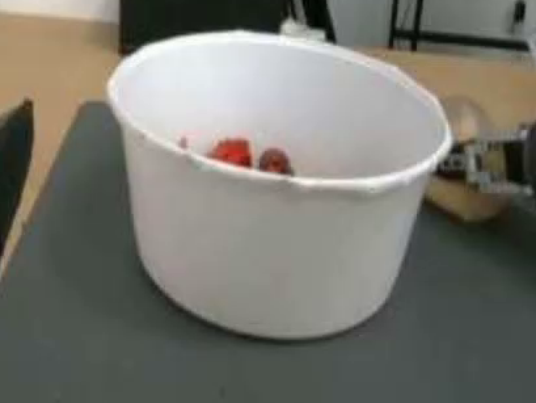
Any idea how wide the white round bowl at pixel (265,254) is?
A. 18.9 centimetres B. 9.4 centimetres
A
